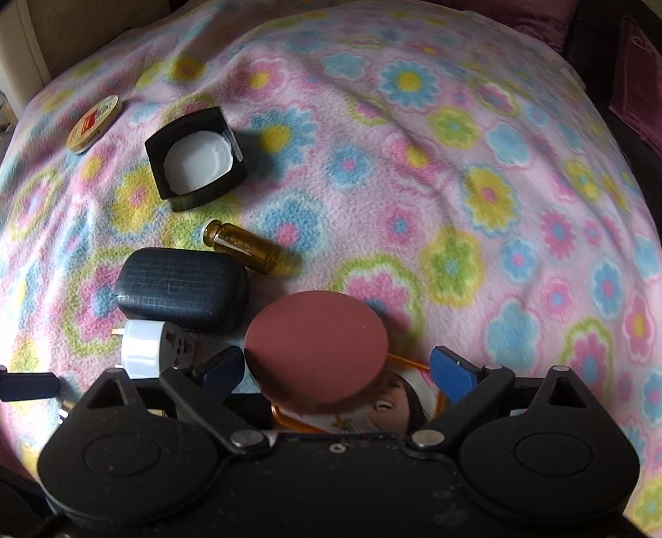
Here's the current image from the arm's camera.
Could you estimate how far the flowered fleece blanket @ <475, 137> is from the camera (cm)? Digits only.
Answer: 24
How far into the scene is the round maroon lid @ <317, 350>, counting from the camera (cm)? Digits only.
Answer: 13
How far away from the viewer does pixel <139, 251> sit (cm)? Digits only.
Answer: 16
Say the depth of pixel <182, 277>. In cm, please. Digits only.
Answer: 16
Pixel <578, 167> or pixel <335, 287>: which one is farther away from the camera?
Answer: pixel <578, 167>
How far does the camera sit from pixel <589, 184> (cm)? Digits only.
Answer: 23
